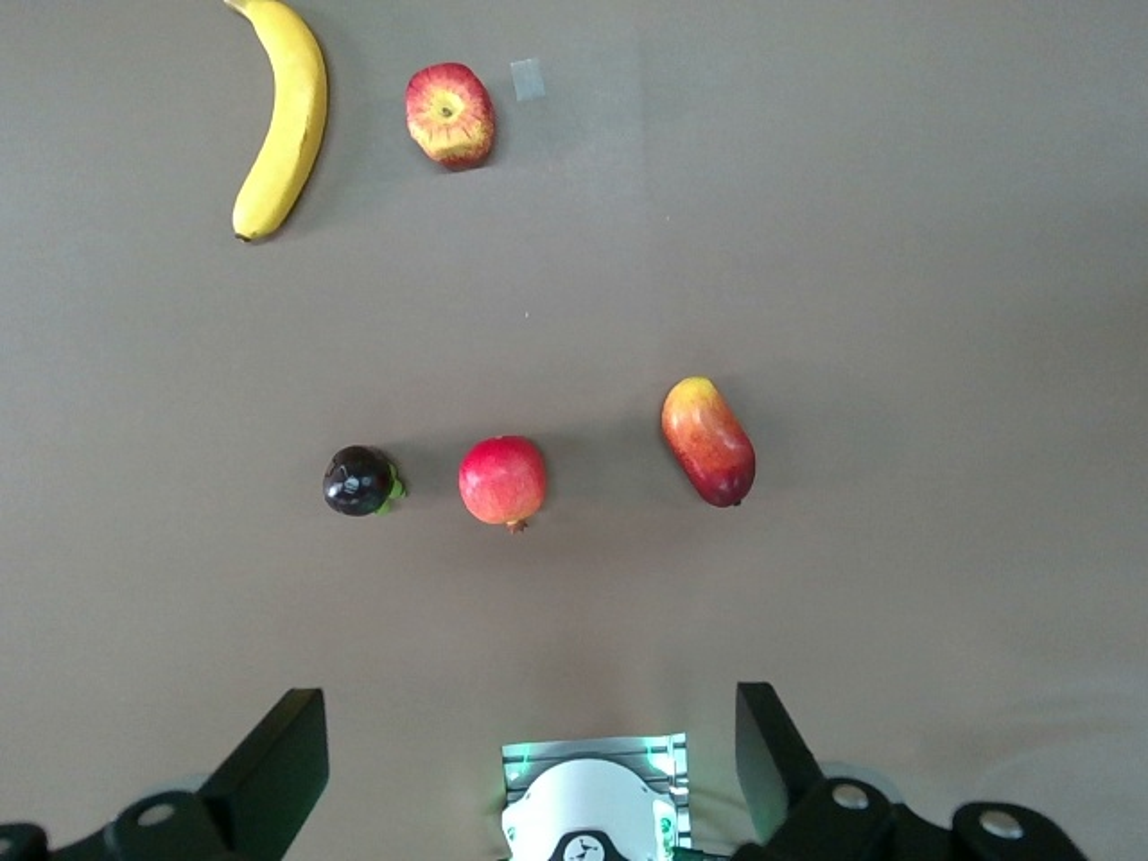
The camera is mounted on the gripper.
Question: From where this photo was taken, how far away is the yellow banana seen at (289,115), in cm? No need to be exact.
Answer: Approximately 55cm.

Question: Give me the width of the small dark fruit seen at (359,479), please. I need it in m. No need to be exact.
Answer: 0.06m or so.

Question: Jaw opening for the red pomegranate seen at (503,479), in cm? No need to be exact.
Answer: Looks like 8cm.

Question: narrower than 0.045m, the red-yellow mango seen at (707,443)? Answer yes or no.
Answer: No.

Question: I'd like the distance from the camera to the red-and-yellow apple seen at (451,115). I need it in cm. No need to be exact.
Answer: Looks like 53cm.

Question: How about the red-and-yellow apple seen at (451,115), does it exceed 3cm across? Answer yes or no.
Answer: Yes.

